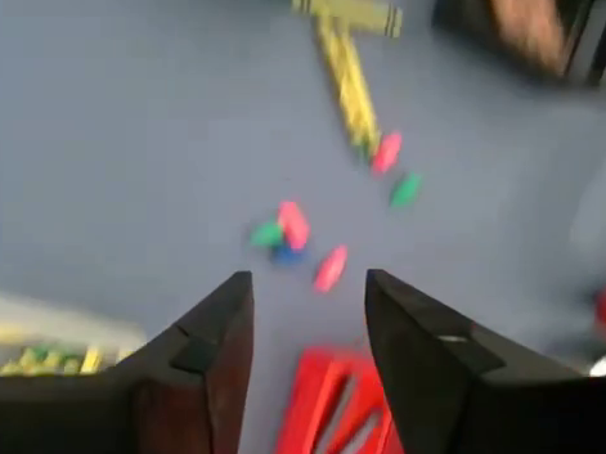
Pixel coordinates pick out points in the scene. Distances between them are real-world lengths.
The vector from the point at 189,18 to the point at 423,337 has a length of 0.23 meters.
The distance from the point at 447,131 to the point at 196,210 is 0.19 meters.
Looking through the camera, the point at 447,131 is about 0.31 meters away.
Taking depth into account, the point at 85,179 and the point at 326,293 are 0.17 meters apart.
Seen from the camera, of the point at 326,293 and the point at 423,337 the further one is the point at 326,293.
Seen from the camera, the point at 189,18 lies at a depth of 0.23 meters.
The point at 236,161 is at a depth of 0.25 meters.
